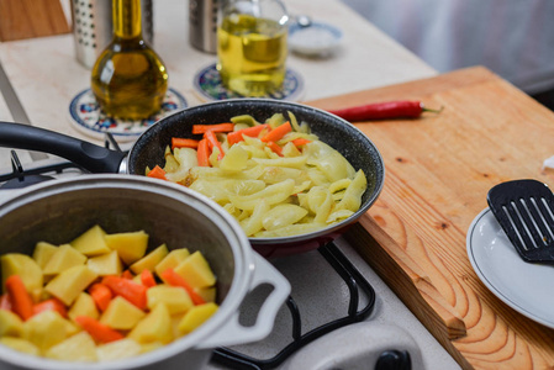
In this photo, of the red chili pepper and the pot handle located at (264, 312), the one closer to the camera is the pot handle.
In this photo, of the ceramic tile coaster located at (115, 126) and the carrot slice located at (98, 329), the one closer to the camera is the carrot slice.
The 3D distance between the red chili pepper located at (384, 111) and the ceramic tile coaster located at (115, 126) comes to 34.3 centimetres.
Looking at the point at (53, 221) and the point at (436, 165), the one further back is the point at (436, 165).
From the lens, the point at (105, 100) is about 119.7 centimetres away.
